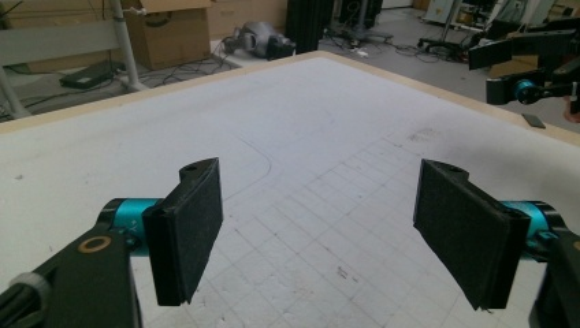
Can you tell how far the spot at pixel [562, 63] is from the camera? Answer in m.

Approximately 0.265 m

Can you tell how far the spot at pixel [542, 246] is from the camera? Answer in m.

Approximately 0.069 m

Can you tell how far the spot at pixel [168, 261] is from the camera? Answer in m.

Approximately 0.068 m

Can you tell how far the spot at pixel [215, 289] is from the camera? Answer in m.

Approximately 0.190 m

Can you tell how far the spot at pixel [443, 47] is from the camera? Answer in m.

Approximately 3.226 m

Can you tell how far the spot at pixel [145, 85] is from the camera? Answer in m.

Approximately 1.989 m

